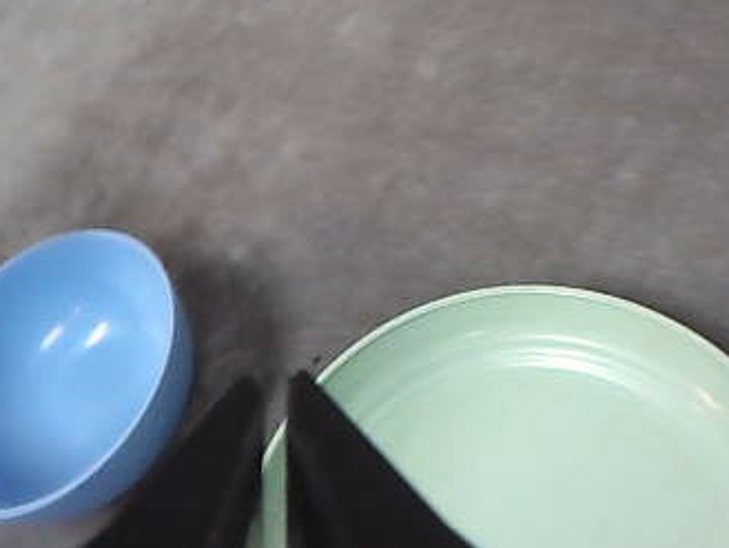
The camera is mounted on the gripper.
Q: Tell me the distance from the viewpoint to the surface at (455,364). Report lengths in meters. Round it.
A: The depth is 0.41 meters.
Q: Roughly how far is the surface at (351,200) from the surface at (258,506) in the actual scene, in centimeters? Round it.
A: Approximately 37 centimeters.
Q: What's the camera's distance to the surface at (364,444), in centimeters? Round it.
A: 10 centimeters or so.
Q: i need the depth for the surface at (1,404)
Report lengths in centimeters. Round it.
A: Roughly 48 centimeters from the viewpoint.
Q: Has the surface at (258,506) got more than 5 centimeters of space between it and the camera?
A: yep
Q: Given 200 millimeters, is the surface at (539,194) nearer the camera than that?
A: nope
